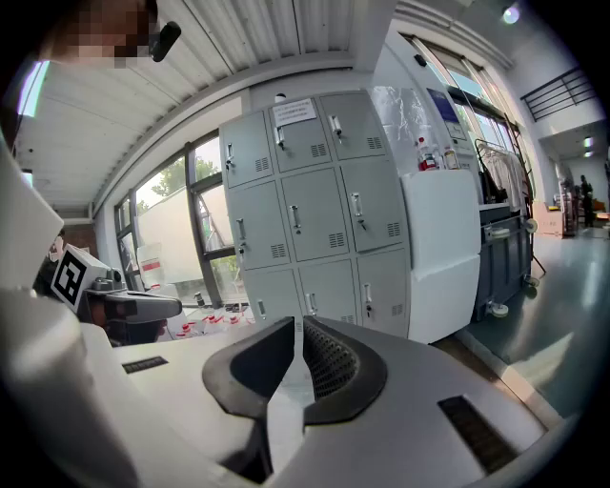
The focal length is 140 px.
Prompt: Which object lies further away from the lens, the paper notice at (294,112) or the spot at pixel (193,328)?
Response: spot at pixel (193,328)

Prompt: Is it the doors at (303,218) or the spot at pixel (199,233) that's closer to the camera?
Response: doors at (303,218)

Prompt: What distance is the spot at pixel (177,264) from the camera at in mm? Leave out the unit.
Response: 1659

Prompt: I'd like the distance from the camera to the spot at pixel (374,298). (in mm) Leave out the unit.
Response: 694

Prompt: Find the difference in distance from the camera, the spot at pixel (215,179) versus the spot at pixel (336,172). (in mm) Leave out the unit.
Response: 747

